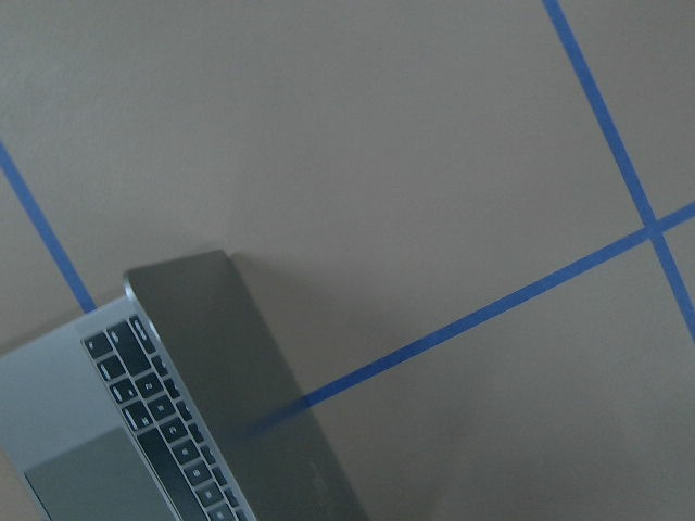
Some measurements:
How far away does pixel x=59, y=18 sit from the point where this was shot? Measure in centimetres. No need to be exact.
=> 36 centimetres
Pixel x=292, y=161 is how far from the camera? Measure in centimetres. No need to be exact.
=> 37 centimetres
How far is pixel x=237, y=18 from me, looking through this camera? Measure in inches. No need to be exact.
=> 14 inches
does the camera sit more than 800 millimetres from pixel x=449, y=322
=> nope
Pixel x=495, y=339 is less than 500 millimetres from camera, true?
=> yep
